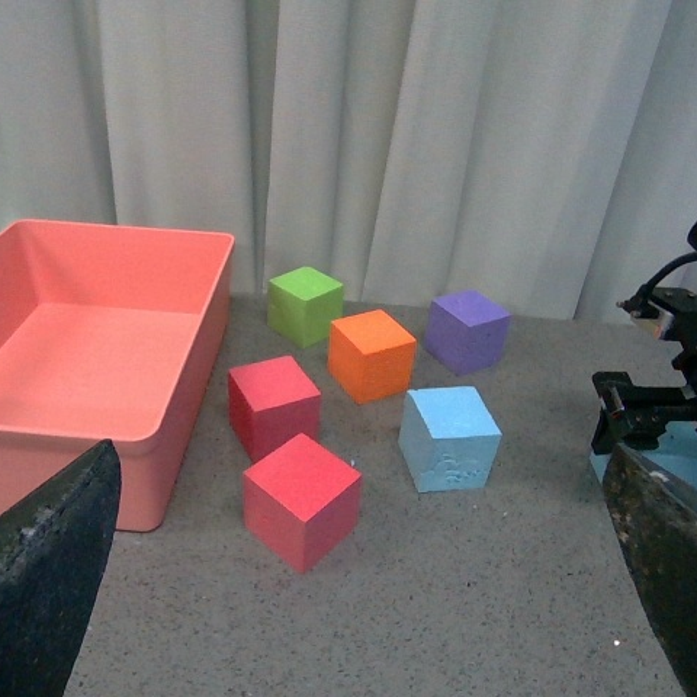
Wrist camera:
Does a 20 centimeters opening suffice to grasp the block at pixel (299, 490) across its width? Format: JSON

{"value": true}

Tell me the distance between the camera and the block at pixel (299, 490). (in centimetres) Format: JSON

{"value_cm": 38.7}

